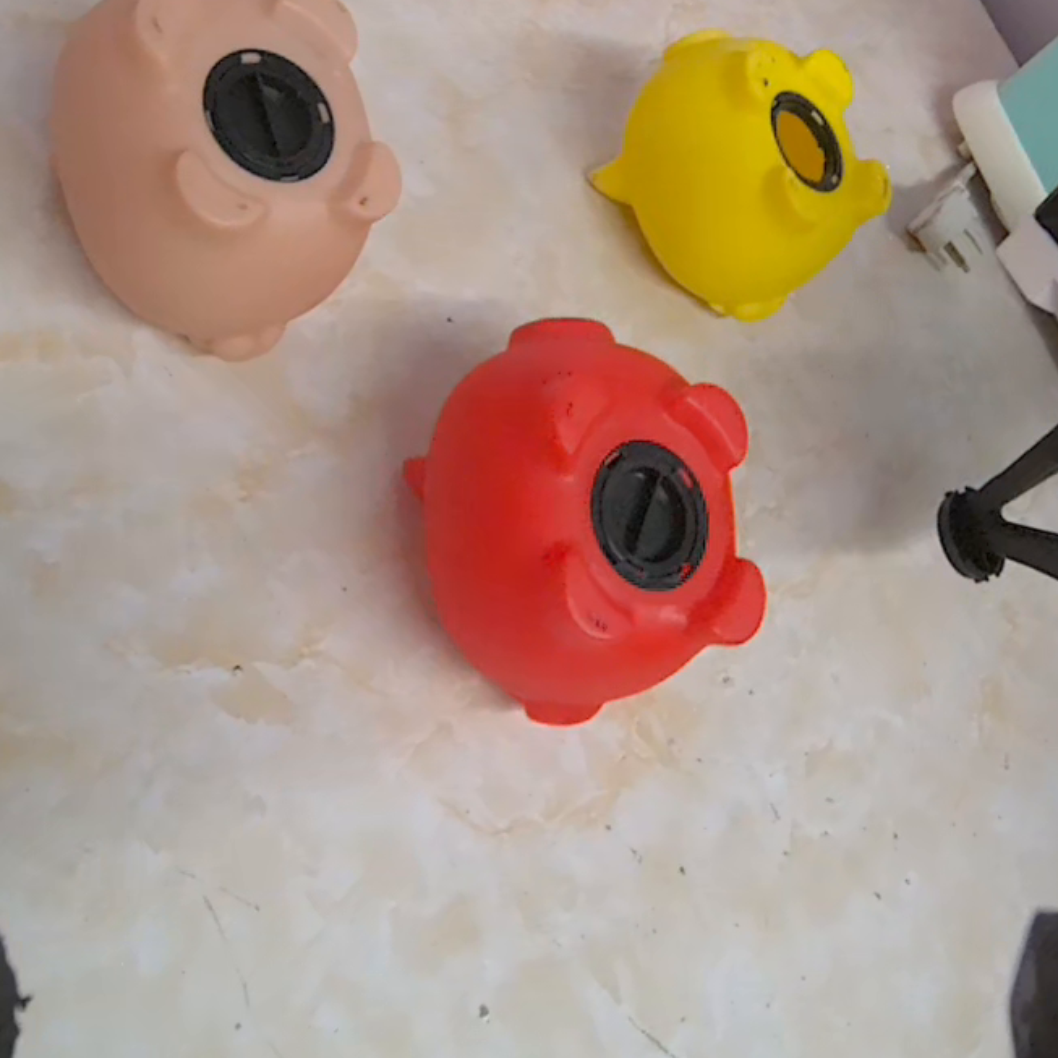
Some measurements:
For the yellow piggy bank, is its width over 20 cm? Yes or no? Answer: no
